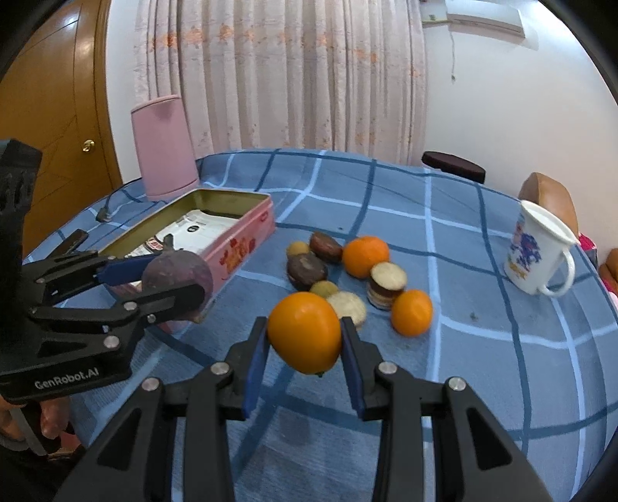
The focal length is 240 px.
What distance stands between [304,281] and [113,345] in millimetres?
161

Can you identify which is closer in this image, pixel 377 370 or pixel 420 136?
pixel 377 370

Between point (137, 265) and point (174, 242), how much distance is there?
167 millimetres

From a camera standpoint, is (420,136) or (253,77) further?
(420,136)

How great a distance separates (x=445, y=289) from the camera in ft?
0.69

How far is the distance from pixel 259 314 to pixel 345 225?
176 millimetres

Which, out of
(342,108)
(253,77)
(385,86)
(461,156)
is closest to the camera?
(253,77)

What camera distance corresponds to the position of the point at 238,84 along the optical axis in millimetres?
905

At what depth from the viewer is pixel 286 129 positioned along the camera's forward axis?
3.885 feet

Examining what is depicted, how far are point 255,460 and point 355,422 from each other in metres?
0.07

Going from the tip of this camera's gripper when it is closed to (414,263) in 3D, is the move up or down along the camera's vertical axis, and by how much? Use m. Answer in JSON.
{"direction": "up", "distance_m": 0.038}

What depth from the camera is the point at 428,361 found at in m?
0.15

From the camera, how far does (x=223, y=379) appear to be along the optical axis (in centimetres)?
7.1

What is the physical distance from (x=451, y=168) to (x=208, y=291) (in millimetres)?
2043

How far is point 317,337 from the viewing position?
0.10m

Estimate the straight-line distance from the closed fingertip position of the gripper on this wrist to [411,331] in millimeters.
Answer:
92

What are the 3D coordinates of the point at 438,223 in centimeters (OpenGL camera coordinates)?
(20.9, 6.3, -31.5)

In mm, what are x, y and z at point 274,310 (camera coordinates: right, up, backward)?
(-13, -21, -110)

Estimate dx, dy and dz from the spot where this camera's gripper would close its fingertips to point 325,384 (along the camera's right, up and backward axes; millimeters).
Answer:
(15, -46, -19)

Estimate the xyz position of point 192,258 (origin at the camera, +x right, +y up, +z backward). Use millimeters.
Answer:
(-69, 4, -139)

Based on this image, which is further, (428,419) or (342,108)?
(342,108)

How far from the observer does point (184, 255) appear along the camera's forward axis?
13.6 cm

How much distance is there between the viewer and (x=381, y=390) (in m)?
0.07

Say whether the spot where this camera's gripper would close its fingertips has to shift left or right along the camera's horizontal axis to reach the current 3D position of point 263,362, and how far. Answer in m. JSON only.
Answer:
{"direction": "left", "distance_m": 0.019}

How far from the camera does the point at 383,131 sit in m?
1.70

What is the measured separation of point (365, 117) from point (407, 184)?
1507 millimetres

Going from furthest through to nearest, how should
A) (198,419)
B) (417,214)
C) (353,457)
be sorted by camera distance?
(417,214)
(353,457)
(198,419)
